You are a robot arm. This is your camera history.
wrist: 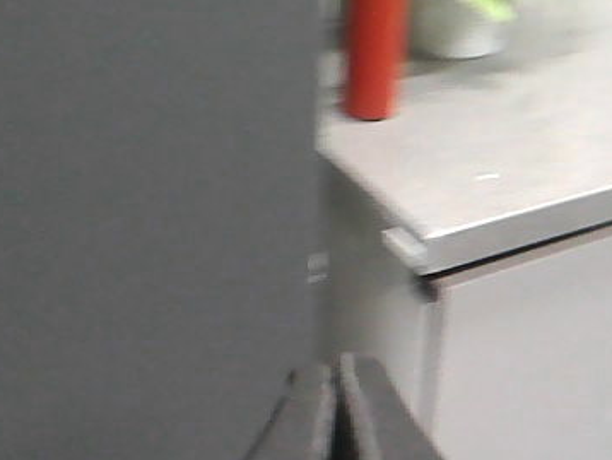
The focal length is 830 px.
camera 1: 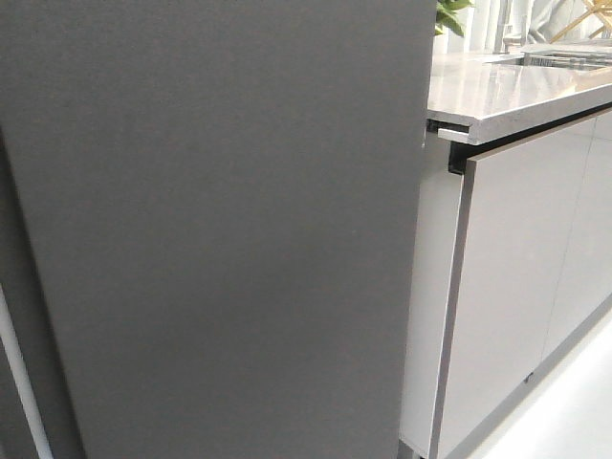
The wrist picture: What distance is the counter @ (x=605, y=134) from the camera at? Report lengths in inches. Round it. 37 inches
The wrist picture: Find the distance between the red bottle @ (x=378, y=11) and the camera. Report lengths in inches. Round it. 35 inches
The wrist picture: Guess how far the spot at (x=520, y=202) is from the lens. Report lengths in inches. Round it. 32 inches
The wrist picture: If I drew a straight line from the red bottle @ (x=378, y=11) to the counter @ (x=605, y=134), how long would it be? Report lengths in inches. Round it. 12 inches
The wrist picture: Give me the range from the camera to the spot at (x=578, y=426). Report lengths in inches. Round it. 40 inches
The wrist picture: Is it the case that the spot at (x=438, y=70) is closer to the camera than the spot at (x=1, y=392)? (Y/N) N
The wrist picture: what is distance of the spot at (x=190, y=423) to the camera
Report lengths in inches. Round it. 23 inches
